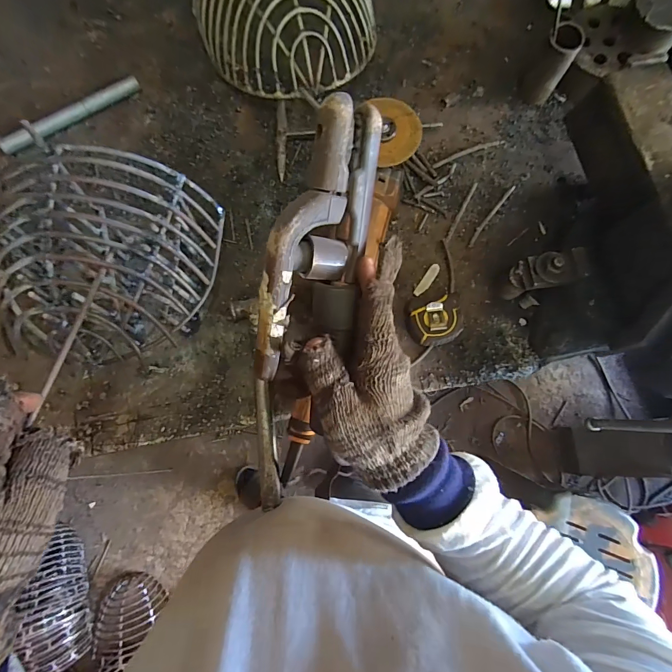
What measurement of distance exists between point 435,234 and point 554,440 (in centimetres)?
115.2

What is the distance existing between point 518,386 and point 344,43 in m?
1.198

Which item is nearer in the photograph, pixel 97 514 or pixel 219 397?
pixel 219 397

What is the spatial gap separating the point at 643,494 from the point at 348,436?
153.8 cm

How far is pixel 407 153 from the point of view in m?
0.417

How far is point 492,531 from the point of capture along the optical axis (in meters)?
0.280

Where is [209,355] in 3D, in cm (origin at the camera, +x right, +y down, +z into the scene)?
(-15.3, 2.3, 44.9)

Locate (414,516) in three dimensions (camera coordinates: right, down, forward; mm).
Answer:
(62, 145, 299)

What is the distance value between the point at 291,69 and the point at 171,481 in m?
1.249

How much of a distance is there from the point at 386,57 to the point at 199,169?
30.9 cm

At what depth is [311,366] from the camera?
0.259 metres

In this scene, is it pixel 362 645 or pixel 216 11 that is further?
pixel 216 11

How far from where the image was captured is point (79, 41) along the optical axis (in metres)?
0.540

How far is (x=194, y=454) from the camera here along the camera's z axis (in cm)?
126.5

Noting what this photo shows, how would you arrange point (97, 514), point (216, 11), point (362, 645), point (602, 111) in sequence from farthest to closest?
point (97, 514) > point (216, 11) > point (602, 111) > point (362, 645)

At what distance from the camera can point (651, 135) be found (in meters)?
0.371

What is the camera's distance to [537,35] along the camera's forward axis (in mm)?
555

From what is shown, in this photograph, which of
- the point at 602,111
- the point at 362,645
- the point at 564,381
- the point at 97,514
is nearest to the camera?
the point at 362,645

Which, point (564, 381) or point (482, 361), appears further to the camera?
point (564, 381)

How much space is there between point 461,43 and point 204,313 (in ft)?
1.740

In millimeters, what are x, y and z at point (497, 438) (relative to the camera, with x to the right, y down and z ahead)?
(558, 356, 1303)

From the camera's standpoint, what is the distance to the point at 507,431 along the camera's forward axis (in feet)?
4.293

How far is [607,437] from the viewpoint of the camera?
1134mm
